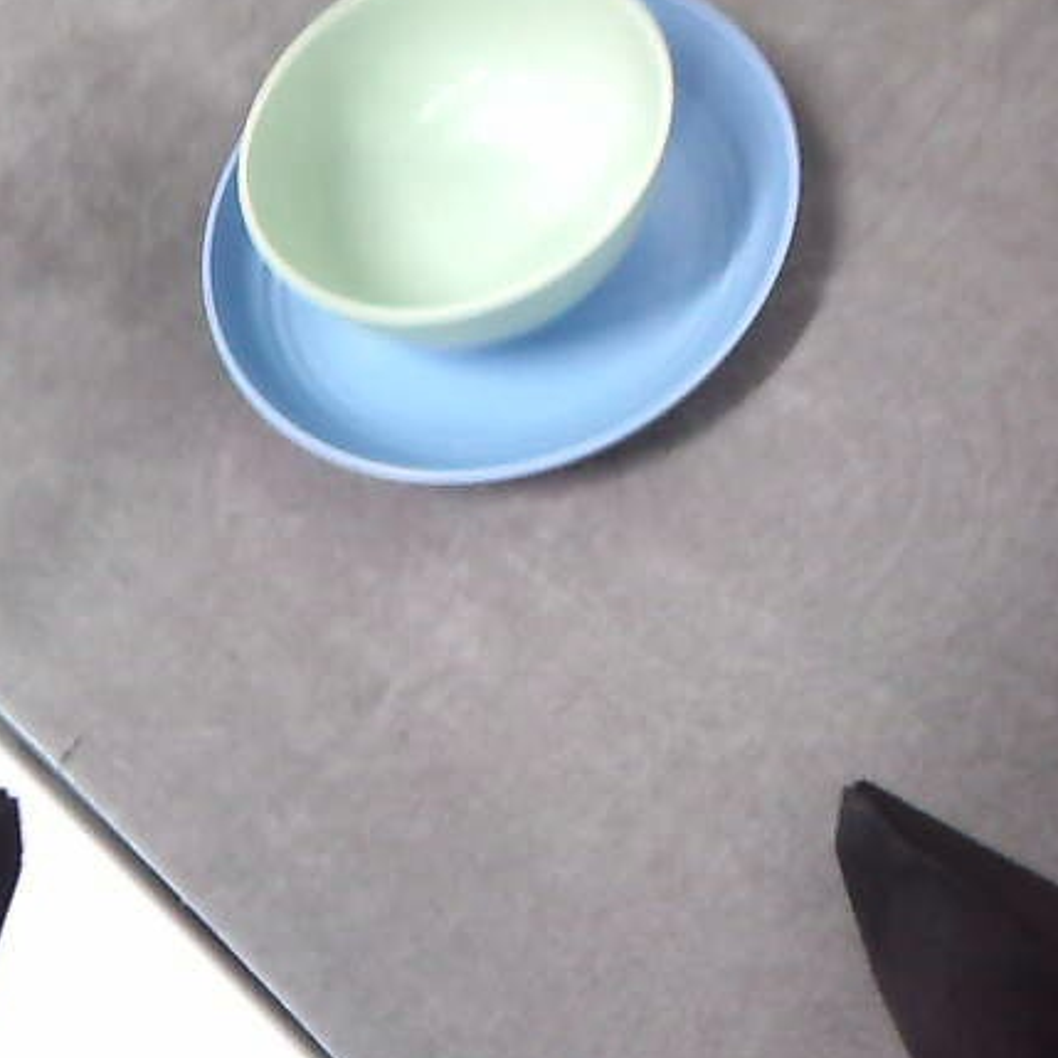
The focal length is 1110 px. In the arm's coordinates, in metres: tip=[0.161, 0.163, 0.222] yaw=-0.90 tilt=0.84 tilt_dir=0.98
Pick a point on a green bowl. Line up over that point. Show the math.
Green bowl: at (450, 151)
Where the gripper would land: (665, 957)
Offset right in the image ≈ -0.052 m
Offset up in the image ≈ 0.270 m
Image right, in the arm's axes = (cos(yaw), sin(yaw)) = (cos(-0.90), sin(-0.90)) = (0.622, -0.783)
Image up, in the arm's axes = (-sin(yaw), cos(yaw)) = (0.783, 0.622)
Move = offset right × image right + offset up × image up = -0.052 × (0.622, -0.783) + 0.270 × (0.783, 0.622) = (0.179, 0.209) m
Target = tip + move = (0.161, 0.163) + (0.179, 0.209) = (0.340, 0.372) m
Length of the move = √(0.179² + 0.209²) = 0.275 m
Lined up before moving (within 0.02 m)? 0.275 ≥ 0.02, so no
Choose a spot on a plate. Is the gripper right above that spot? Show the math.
Plate: at (385, 408)
Where the gripper would land: (665, 957)
Offset right in the image ≈ -0.078 m
Offset up in the image ≈ 0.175 m
Image right, in the arm's axes = (cos(yaw), sin(yaw)) = (cos(-0.90), sin(-0.90)) = (0.622, -0.783)
Image up, in the arm's axes = (-sin(yaw), cos(yaw)) = (0.783, 0.622)
Move = offset right × image right + offset up × image up = -0.078 × (0.622, -0.783) + 0.175 × (0.783, 0.622) = (0.089, 0.170) m
Target = tip + move = (0.161, 0.163) + (0.089, 0.170) = (0.250, 0.333) m
Length of the move = √(0.089² + 0.170²) = 0.192 m
Lined up (within 0.02 m)? 0.192 ≥ 0.02, so no
